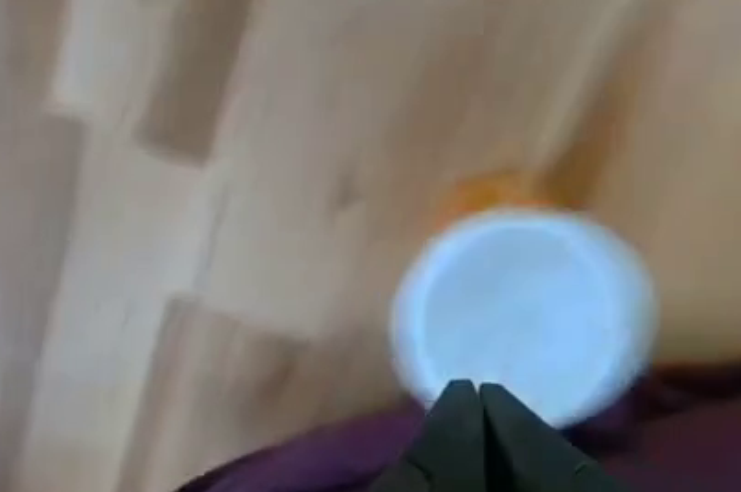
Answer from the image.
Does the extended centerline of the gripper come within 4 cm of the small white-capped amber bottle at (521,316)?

Yes

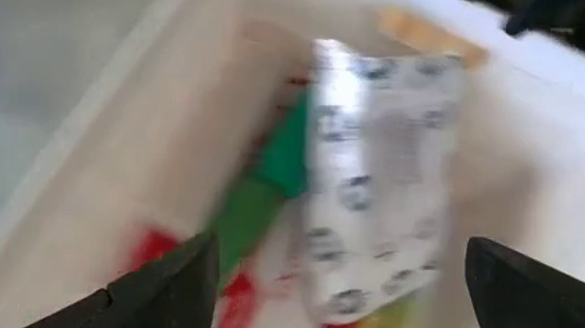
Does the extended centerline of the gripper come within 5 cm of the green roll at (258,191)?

No

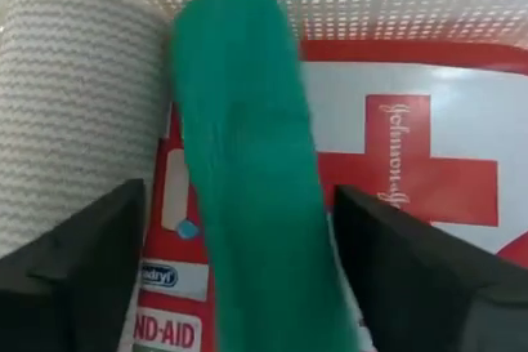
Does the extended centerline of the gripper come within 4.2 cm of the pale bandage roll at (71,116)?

No

